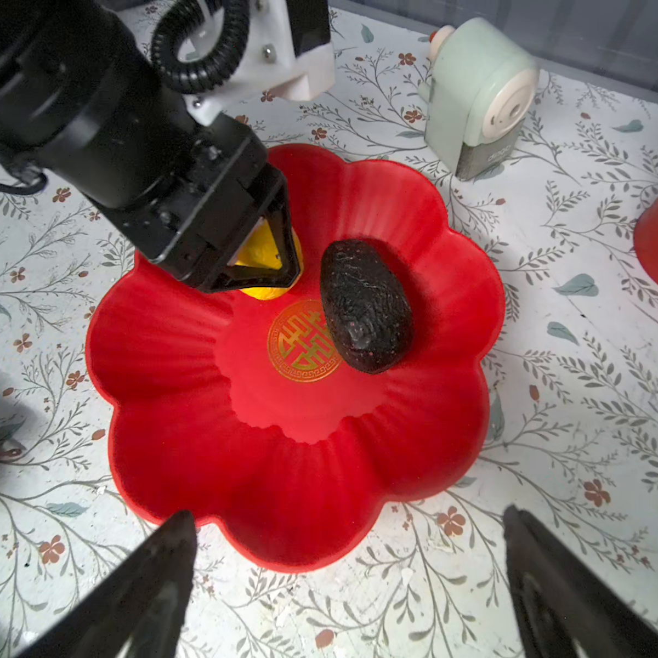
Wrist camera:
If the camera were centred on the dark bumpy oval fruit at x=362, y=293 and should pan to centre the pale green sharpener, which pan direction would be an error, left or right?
left
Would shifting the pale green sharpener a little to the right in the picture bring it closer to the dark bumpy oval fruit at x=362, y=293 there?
no
